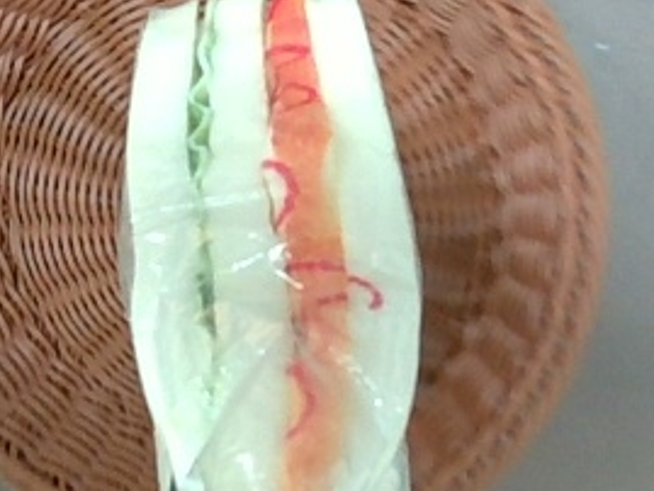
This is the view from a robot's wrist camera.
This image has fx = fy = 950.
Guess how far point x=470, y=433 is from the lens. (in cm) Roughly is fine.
38
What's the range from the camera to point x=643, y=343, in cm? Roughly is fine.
41
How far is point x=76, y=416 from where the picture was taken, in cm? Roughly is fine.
42
